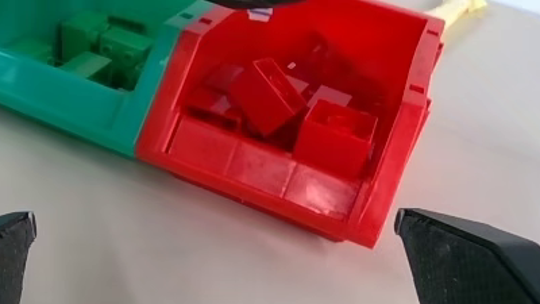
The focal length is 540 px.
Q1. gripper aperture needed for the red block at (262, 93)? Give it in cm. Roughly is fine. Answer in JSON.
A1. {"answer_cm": 3}

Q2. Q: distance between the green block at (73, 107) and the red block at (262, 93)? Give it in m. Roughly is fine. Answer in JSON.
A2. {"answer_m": 0.09}

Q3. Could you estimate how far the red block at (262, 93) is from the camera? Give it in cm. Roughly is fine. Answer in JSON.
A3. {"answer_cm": 25}

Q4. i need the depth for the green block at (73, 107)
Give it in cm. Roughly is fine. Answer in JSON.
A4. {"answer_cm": 27}

